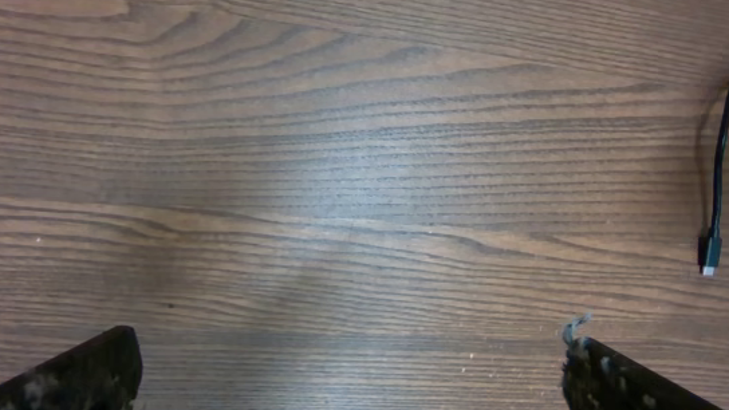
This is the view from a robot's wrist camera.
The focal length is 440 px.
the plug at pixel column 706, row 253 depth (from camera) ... 12.9 in.
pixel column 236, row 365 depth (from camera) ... 10.3 in.
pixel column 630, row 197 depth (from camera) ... 12.6 in.
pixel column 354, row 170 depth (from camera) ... 11.0 in.
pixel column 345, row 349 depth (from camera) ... 10.8 in.
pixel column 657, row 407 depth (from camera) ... 2.7 in.
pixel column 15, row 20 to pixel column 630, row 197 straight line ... 16.3 in.
